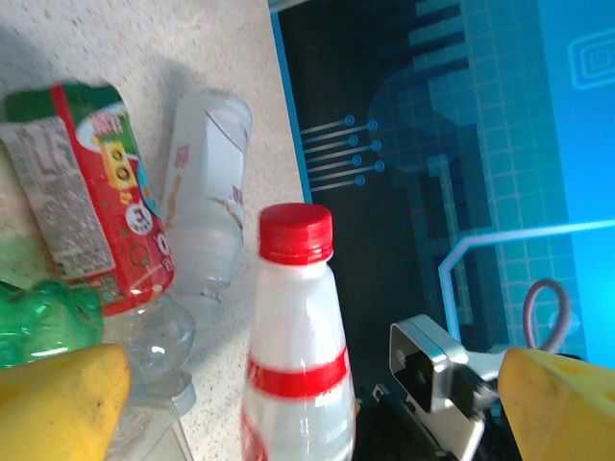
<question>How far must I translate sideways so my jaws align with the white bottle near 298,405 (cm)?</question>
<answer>Left: 0.6cm.</answer>
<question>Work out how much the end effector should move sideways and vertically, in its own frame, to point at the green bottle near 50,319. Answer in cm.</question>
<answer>Left: 11.2cm / down: 3.3cm.</answer>
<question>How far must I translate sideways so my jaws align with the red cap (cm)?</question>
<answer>Left: 0.7cm.</answer>
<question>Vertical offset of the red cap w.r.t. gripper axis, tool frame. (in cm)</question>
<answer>Up: 0.6cm.</answer>
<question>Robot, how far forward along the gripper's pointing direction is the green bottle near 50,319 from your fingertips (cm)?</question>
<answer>~5.4cm.</answer>
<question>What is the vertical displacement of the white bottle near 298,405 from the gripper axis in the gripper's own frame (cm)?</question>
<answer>Down: 6.8cm.</answer>
